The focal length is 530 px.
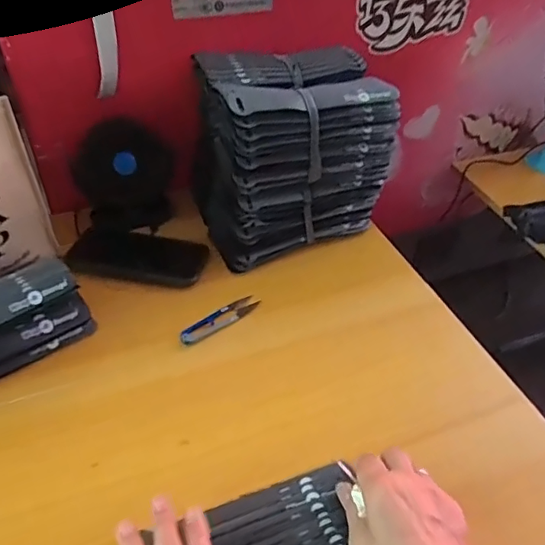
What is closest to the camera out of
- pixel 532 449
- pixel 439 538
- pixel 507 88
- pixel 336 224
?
pixel 439 538

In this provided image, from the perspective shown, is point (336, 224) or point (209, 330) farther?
point (336, 224)

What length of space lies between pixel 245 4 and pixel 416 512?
1.931 ft

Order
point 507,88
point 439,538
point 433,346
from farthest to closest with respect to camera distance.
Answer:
point 507,88 > point 433,346 > point 439,538

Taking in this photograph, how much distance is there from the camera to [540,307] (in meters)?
1.32

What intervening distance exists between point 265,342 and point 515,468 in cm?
30.8

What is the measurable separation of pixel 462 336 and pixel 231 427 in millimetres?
289

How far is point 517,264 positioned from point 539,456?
2.977ft

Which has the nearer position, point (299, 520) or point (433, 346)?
point (299, 520)

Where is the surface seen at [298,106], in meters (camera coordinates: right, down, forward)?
(0.029, -0.180, 0.571)

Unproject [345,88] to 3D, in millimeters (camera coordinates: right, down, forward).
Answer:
(84, -211, 605)

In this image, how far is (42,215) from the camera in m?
0.59

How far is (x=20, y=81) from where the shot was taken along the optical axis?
637 mm

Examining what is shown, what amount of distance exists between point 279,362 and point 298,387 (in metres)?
0.04

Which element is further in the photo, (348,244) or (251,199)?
(348,244)

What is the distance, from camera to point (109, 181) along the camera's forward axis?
2.162 feet

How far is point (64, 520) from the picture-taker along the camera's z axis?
0.53 metres

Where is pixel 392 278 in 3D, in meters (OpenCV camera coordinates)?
(0.151, 0.008, 0.662)

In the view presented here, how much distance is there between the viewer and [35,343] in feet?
1.75

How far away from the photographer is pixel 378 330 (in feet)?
2.15

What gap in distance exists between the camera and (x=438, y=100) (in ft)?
2.91

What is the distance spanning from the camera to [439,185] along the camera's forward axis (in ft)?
3.25

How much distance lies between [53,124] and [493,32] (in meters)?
0.66
